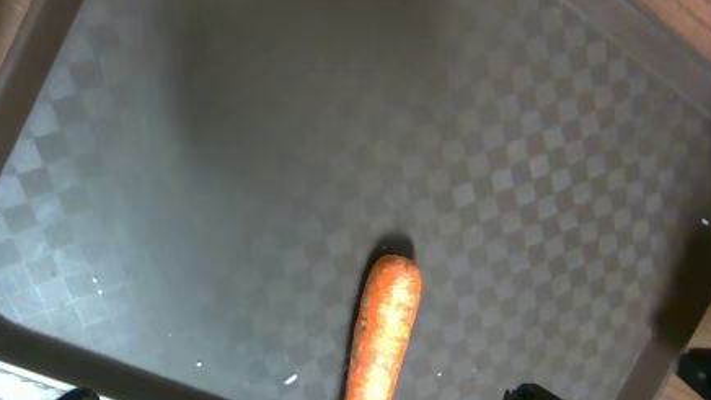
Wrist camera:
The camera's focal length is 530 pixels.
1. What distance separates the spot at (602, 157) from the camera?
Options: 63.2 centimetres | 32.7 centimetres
32.7 centimetres
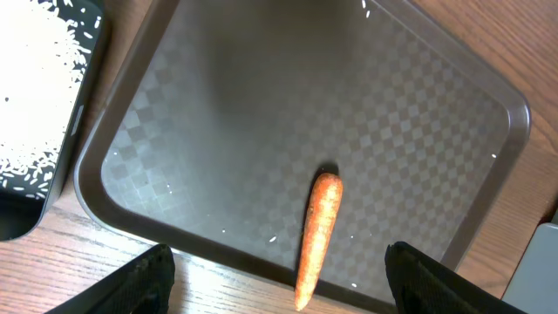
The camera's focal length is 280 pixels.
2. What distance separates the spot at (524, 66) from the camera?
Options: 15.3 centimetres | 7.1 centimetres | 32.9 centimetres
32.9 centimetres
